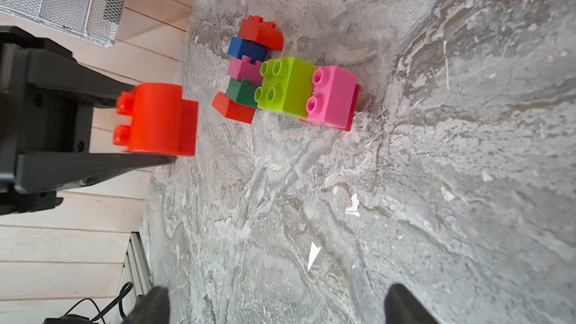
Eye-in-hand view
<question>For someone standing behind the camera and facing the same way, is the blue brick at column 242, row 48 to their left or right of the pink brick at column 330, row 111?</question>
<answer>left</answer>
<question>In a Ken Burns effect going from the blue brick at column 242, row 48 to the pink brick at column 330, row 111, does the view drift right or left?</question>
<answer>right</answer>
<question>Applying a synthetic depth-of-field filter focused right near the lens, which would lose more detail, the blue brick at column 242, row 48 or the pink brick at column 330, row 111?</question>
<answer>the blue brick</answer>
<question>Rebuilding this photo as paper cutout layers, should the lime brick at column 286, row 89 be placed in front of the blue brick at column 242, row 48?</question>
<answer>yes</answer>
